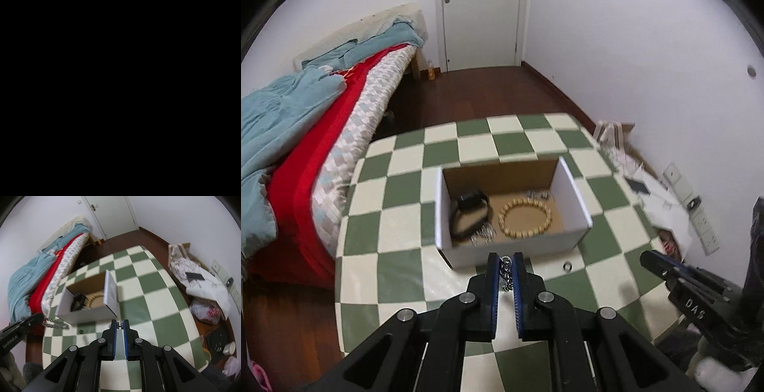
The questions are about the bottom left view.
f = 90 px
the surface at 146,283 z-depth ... 279 mm.
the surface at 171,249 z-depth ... 561 mm.
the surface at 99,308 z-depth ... 204 mm.
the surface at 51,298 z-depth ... 474 mm.
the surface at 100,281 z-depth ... 295 mm.
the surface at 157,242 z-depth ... 1246 mm.
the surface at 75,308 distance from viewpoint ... 306 mm.
